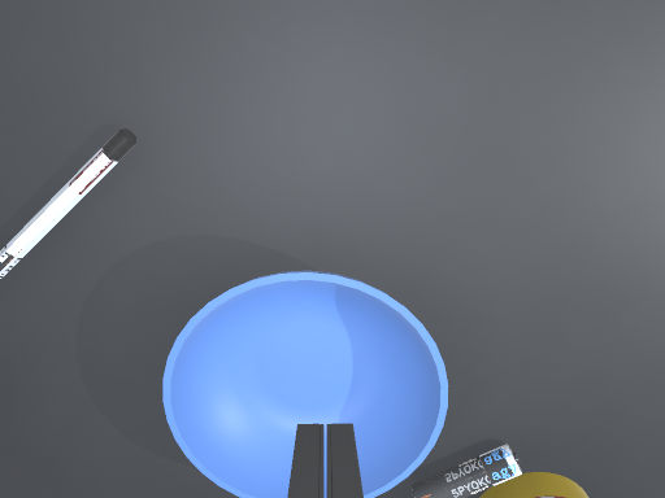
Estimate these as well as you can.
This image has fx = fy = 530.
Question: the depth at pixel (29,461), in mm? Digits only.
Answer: 257

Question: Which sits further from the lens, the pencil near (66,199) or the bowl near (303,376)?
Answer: bowl

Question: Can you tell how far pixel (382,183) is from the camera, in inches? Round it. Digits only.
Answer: 8

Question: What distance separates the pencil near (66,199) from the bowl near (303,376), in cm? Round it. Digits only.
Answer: 12

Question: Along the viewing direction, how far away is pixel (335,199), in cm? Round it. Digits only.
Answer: 21

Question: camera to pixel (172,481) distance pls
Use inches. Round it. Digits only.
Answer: 10

